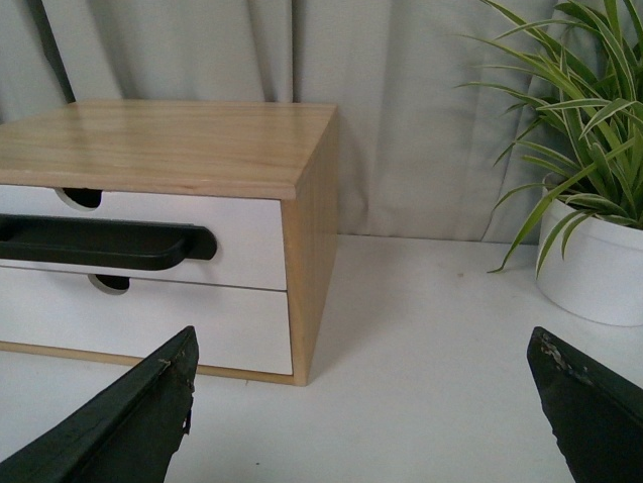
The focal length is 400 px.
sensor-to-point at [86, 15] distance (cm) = 51.3
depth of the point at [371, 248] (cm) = 60.9
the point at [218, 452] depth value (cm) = 33.1
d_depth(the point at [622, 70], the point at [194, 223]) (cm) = 10.7
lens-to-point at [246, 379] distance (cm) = 39.3
